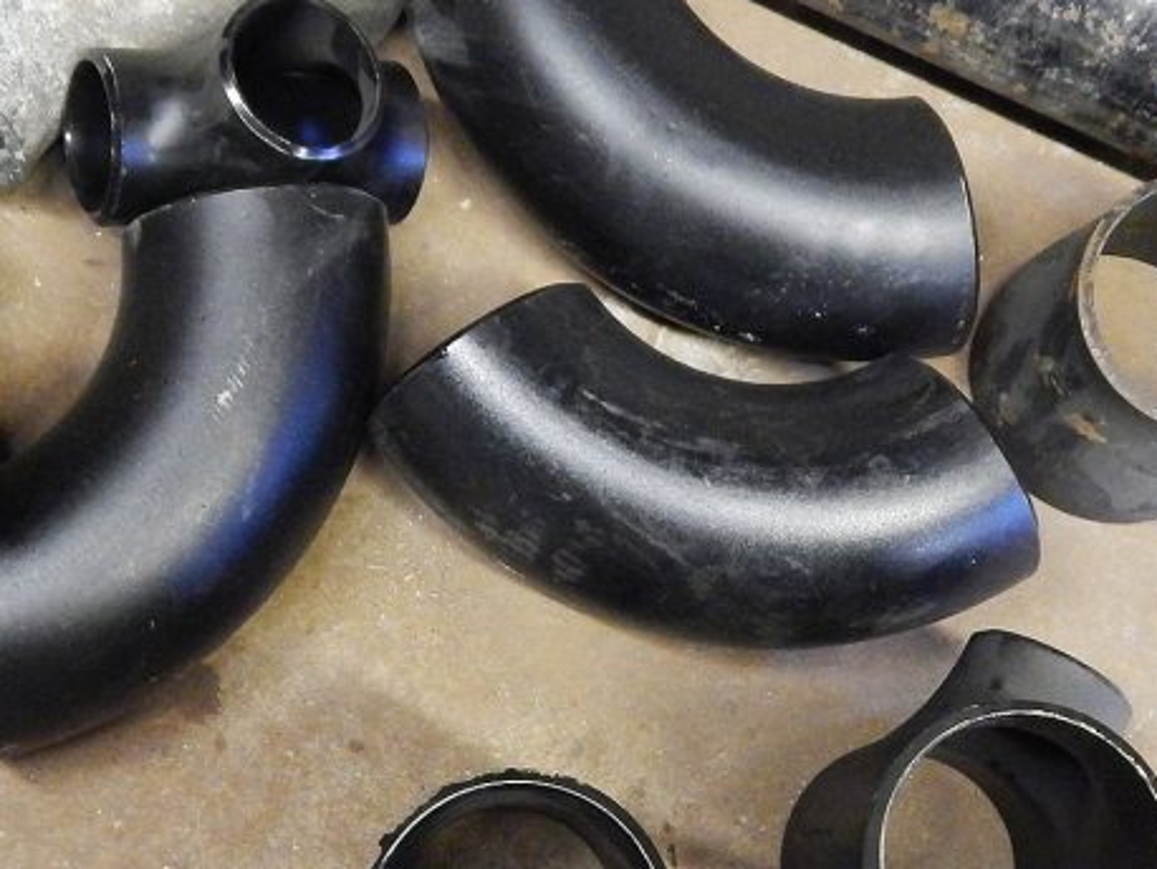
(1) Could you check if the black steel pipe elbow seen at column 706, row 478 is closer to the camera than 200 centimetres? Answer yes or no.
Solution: Yes
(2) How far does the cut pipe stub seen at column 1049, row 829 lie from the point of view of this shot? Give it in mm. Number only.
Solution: 1159
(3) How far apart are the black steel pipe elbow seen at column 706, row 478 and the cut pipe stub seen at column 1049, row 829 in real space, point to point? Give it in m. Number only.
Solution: 0.309
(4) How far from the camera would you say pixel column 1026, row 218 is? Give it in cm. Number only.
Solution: 126.0
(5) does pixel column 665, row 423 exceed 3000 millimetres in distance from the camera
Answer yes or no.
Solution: No
